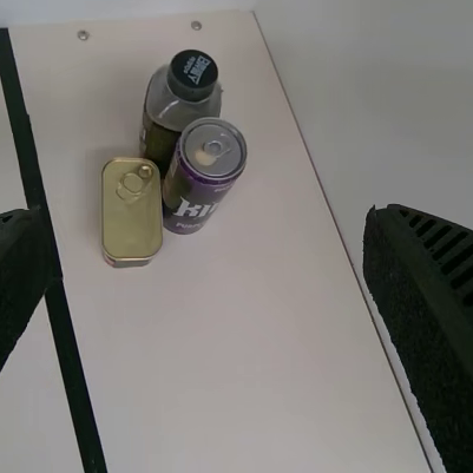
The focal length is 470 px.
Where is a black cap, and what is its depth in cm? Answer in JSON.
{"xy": [194, 71], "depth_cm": 37.0}
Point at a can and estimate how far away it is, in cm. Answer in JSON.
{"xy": [209, 159], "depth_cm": 36.2}
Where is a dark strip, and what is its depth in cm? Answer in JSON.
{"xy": [91, 452], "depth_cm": 39.5}
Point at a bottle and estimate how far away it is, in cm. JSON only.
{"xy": [183, 94], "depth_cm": 37.3}
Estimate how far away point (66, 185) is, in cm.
47.4
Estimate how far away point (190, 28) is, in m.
0.589
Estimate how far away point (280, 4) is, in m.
0.564
